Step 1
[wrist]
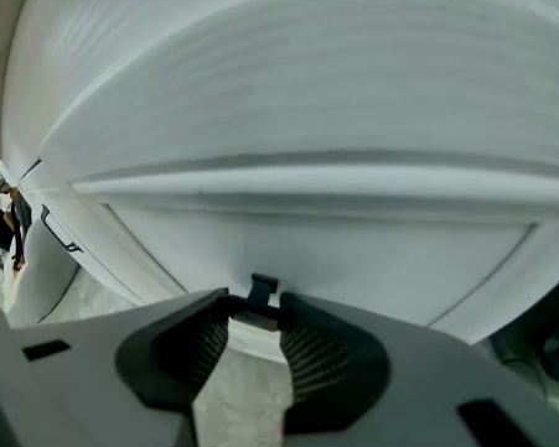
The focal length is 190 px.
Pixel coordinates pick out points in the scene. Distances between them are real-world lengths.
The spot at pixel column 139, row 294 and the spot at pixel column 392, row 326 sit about 40.5cm from each other.
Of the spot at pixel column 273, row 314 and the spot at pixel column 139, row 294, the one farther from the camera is the spot at pixel column 139, row 294.
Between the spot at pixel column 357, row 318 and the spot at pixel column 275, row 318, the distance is 4.6cm.
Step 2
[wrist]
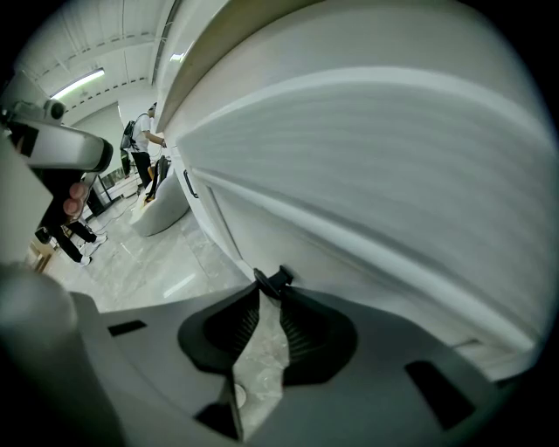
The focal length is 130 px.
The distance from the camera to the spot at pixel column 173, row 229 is 105.6cm.
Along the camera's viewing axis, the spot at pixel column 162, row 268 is 75.6cm out.
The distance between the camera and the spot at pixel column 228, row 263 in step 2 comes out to 73.6cm.
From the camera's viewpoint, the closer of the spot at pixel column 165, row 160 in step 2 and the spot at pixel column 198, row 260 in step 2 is the spot at pixel column 198, row 260 in step 2.
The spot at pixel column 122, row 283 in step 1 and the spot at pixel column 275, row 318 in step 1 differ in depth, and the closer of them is the spot at pixel column 275, row 318 in step 1.
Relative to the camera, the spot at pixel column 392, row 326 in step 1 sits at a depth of 6.5cm.
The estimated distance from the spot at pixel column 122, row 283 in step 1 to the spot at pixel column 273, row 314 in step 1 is 38.5cm.
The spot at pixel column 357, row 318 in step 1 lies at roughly 7.3cm from the camera.
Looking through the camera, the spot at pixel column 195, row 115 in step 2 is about 18.0cm away.
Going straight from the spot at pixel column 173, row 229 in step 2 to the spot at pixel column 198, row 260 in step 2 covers 56.7cm.
